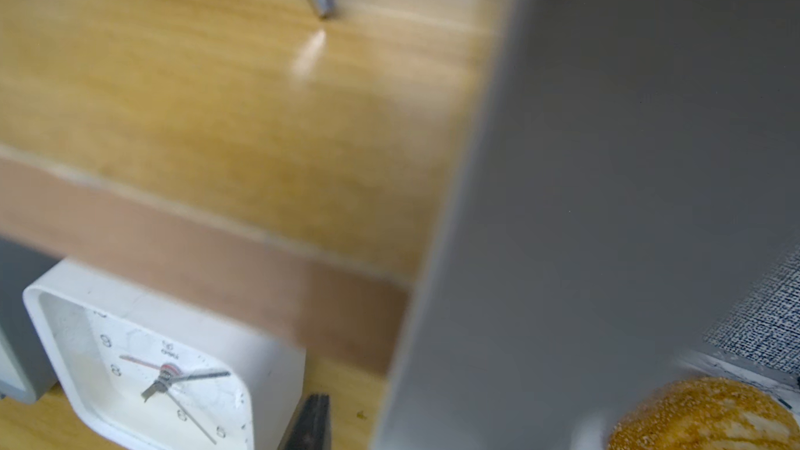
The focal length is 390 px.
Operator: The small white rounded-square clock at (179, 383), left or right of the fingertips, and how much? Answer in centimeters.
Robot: left: 6.8
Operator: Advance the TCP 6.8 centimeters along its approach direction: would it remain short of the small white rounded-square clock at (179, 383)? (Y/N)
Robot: N
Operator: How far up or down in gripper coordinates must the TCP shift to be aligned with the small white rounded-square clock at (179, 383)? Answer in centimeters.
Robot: down: 3.7
